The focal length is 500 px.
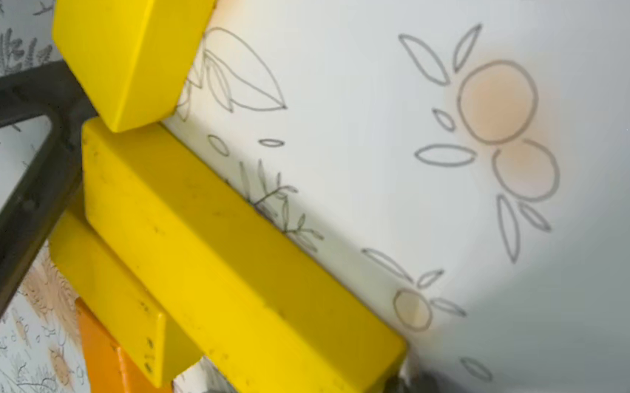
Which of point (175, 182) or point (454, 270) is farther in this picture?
point (175, 182)

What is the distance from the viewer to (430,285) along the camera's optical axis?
0.09 metres

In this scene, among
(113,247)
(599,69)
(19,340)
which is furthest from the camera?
(19,340)

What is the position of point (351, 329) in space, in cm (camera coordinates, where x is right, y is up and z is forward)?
(0.8, -2.3, 9.8)

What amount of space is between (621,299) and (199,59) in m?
0.09

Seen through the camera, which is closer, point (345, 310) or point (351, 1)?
point (351, 1)

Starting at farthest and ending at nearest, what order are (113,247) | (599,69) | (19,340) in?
1. (19,340)
2. (113,247)
3. (599,69)

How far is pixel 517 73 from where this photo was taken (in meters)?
0.06

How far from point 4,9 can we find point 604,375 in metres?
0.20

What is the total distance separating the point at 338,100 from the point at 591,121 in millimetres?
44

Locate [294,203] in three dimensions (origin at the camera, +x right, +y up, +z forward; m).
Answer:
(-0.003, -0.001, 0.108)

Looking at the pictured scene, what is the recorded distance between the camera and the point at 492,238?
0.252ft

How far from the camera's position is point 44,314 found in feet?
0.85

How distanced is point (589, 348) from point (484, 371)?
2.1 centimetres

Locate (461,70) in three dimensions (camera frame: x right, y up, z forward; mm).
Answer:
(22, 17, 70)

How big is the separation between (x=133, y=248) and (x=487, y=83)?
3.68 inches

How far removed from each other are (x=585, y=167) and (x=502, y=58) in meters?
0.02

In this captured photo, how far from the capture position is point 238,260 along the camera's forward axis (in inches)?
4.15

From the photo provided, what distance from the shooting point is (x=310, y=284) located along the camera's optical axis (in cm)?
10.3

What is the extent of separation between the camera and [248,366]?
0.11 meters

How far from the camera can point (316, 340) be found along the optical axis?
96 mm

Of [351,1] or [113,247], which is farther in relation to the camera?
[113,247]

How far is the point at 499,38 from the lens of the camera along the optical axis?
6.4 cm
